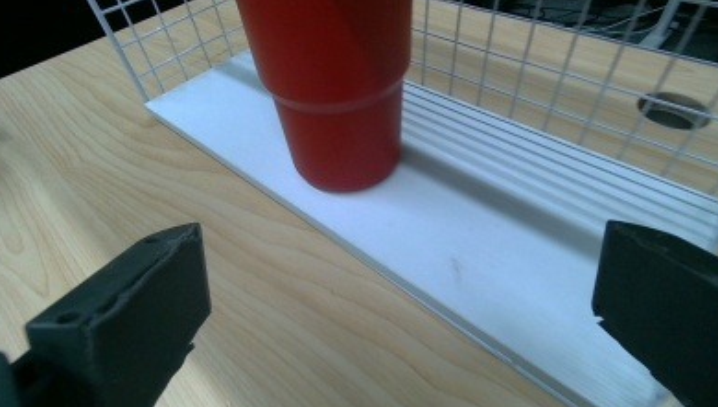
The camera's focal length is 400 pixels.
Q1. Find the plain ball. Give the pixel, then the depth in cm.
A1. no plain ball in view

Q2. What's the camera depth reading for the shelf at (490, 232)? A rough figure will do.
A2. about 22 centimeters

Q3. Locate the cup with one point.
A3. (337, 76)

